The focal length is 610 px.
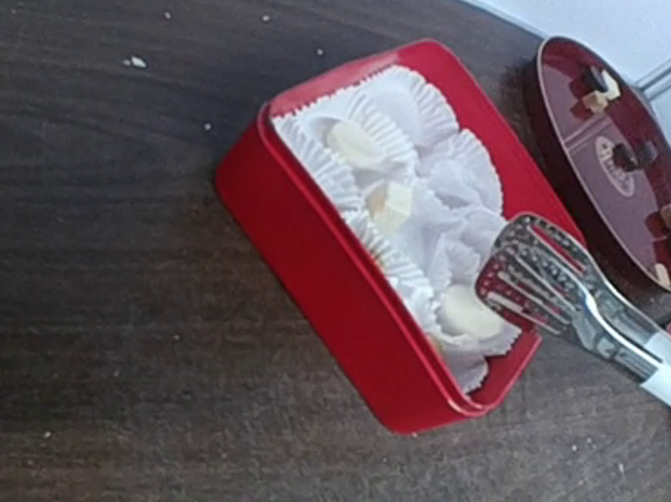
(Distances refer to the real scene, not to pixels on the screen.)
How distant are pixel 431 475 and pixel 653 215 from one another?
1.529ft

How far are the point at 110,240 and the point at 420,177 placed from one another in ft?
0.651

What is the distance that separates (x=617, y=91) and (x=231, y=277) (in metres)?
0.578

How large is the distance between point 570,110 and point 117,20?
46.9 cm

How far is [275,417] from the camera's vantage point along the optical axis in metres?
0.282

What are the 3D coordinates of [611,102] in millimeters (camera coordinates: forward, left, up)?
(670, -331, 176)

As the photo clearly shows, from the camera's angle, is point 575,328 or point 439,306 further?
point 439,306

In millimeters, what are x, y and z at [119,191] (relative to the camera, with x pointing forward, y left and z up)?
(282, 104, 29)

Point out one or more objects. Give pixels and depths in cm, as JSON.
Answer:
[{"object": "red box", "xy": [333, 279], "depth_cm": 28.9}, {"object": "plate", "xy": [606, 166], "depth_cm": 60.0}]

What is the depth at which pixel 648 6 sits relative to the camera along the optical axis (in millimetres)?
683

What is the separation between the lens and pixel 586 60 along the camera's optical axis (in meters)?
0.656

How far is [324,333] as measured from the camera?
12.23 inches

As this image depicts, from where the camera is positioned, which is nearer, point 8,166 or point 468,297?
point 8,166

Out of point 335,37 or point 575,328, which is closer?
point 575,328

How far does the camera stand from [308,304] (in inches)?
12.17

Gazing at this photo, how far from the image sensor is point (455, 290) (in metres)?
0.358

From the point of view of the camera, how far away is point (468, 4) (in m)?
0.576

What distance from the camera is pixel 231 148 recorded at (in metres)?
0.302
